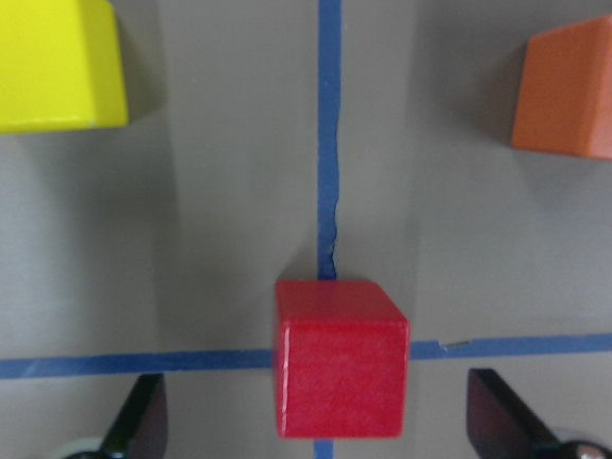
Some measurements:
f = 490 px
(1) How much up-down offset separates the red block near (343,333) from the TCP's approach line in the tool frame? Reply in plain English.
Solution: Just 0.3 inches up.
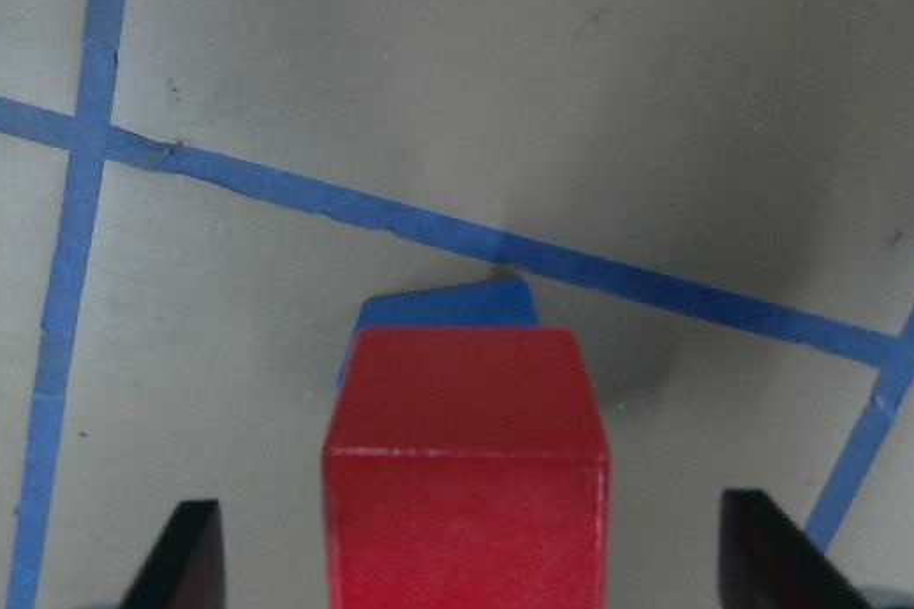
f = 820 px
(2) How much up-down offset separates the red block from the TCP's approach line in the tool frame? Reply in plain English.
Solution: Just 0.9 inches up.
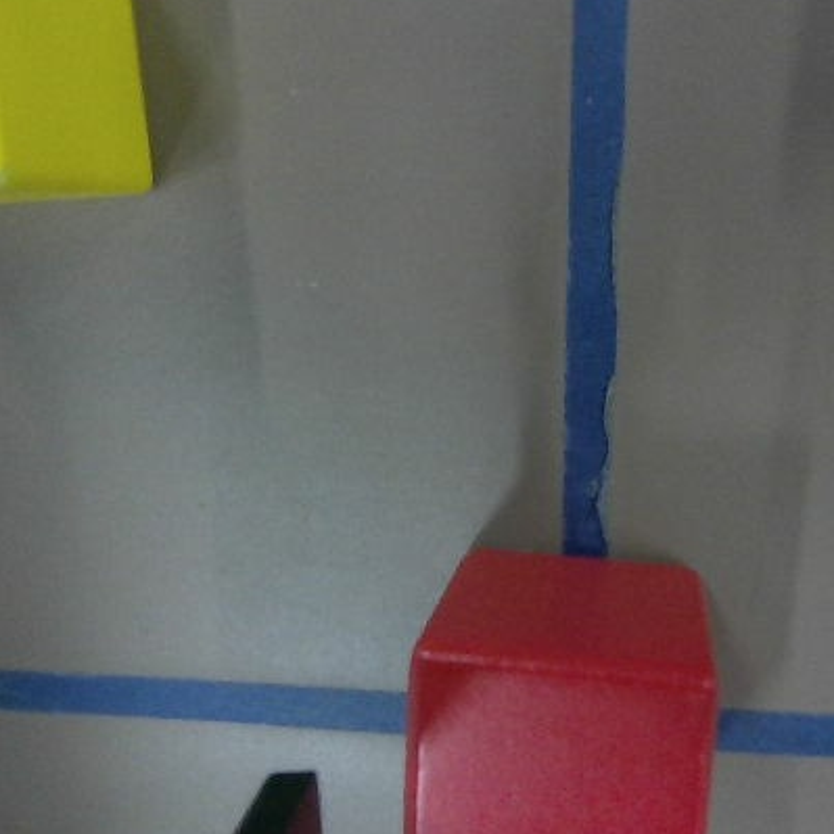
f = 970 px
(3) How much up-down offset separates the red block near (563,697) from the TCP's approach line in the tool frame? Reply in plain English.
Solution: Just 0.7 inches up.
